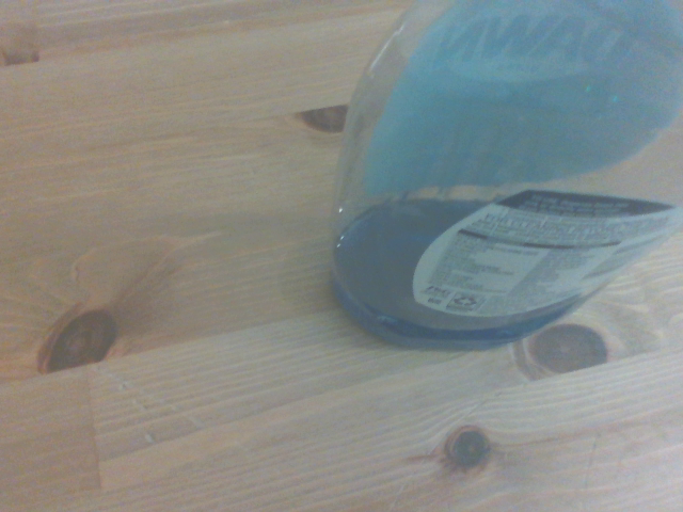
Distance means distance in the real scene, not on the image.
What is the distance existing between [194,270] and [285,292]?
0.038 metres

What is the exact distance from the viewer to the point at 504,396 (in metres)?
0.258

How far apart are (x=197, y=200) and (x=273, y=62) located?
78 mm

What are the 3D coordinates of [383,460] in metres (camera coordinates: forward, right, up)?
(0.245, 0.017, -0.075)

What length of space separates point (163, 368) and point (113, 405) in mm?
22

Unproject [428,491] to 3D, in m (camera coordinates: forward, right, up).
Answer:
(0.243, 0.034, -0.085)

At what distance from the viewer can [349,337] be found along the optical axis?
0.855 ft

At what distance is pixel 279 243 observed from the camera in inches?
10.70

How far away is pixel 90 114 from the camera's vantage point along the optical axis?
28.5 cm

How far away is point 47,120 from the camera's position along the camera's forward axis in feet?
0.926

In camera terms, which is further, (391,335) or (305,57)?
(305,57)

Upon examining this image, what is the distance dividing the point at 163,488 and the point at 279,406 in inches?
1.96

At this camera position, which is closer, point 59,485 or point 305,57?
point 59,485

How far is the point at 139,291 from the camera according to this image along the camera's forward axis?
0.852 ft

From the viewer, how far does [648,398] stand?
0.862 ft

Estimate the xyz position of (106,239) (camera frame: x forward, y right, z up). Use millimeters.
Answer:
(266, -95, 10)

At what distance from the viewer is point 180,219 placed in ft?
0.892

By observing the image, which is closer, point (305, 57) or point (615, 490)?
point (615, 490)

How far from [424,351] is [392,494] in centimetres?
5.6

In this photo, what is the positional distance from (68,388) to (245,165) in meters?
0.115

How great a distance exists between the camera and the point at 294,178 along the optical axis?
0.928 feet
